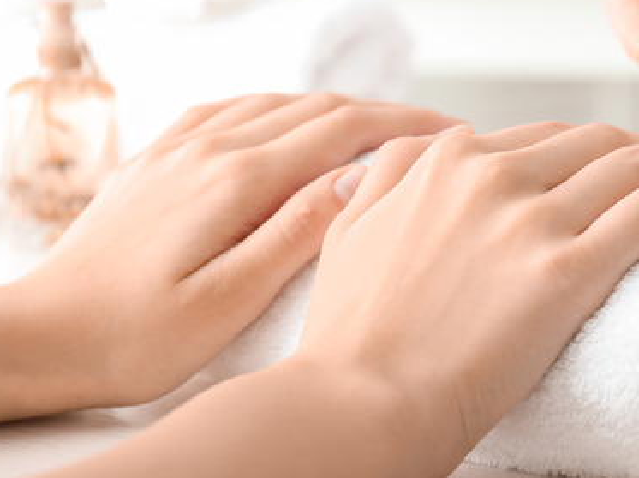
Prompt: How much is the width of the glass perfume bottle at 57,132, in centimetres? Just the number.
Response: 4.9

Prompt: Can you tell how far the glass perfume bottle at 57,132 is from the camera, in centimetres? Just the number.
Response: 94.2

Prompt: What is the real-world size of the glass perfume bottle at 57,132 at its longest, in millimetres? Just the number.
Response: 108

